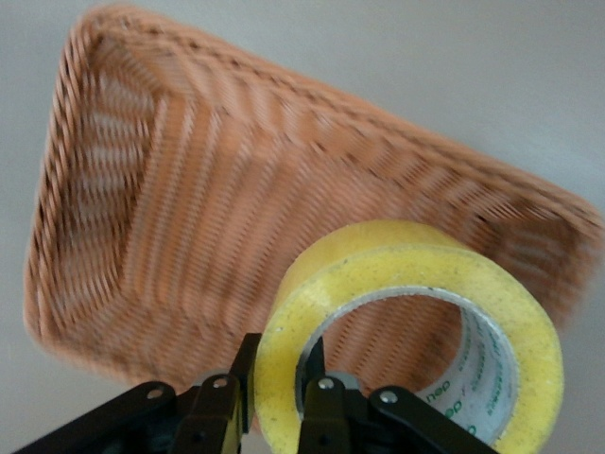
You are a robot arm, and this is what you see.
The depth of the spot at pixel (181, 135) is 27.4 cm.
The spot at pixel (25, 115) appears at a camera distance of 28.0 cm.
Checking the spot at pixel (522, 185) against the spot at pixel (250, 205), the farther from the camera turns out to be the spot at pixel (250, 205).
